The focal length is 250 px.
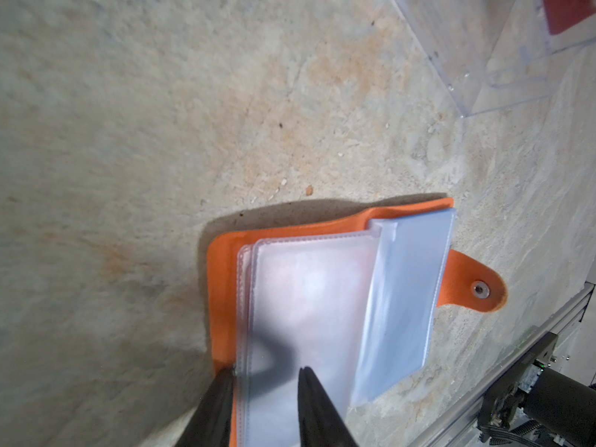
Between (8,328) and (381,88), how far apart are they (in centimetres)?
14.1

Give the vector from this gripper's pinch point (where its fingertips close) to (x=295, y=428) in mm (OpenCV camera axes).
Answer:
(12, 33, 22)

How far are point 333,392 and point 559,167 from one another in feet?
0.945

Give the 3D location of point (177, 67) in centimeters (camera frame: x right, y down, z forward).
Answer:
(-3.2, -3.8, 6.4)

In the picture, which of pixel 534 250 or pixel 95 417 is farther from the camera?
pixel 534 250

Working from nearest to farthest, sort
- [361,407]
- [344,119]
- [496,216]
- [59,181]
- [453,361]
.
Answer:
1. [59,181]
2. [344,119]
3. [361,407]
4. [496,216]
5. [453,361]

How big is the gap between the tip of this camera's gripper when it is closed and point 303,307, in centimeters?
3.0

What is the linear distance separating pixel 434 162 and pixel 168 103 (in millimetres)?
133

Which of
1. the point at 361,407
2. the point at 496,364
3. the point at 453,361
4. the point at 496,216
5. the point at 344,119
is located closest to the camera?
the point at 344,119

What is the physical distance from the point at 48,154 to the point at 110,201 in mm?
15

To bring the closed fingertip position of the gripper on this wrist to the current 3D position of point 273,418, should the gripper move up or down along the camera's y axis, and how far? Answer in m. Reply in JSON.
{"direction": "down", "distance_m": 0.022}

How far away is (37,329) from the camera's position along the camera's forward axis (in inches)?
2.12

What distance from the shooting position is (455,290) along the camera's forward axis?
165 mm

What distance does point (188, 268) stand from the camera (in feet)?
0.245

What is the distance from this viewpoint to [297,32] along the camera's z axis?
82 millimetres

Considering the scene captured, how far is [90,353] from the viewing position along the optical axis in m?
0.062

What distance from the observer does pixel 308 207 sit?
0.326 feet

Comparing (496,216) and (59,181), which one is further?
(496,216)

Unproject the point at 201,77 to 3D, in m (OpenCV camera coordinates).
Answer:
(-0.027, -0.037, 0.067)

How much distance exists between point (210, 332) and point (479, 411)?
0.375 metres

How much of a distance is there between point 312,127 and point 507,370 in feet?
1.312

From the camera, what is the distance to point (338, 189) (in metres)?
0.107

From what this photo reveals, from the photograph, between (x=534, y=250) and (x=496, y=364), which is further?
(x=496, y=364)

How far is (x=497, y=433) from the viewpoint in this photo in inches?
12.64

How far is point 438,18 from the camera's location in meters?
0.121

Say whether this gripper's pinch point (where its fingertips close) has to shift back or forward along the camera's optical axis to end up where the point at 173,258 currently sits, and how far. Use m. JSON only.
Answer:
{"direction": "back", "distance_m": 0.019}

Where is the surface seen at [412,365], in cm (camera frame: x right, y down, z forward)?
(7.1, 8.5, 16.5)
